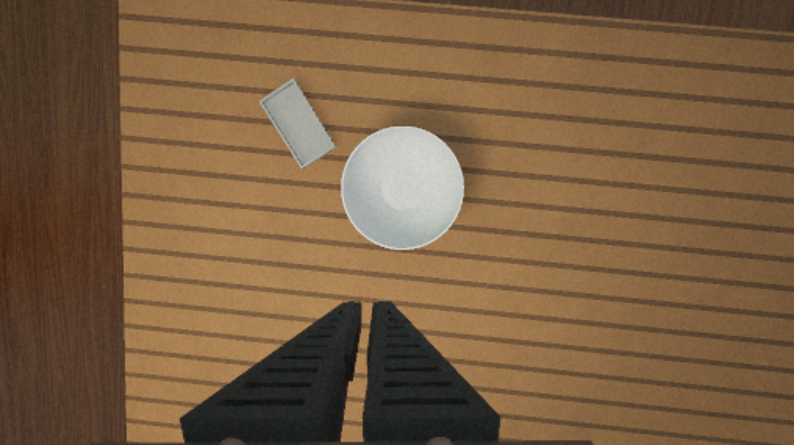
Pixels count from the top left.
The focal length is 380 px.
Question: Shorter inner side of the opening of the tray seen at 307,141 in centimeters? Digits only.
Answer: 4.8

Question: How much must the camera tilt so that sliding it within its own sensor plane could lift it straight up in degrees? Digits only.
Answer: 84

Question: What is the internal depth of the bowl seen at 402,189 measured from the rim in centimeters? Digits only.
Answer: 6.0

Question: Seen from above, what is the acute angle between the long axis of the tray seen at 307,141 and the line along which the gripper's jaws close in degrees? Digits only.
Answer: 59

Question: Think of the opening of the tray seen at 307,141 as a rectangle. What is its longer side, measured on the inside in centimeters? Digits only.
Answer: 9.5

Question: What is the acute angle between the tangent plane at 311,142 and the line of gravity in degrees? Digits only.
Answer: 90

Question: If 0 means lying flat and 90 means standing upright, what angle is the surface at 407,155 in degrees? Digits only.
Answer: 36

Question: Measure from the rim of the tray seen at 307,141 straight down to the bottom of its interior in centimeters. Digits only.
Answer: 0.8

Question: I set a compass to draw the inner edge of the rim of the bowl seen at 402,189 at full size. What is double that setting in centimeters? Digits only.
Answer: 14.1

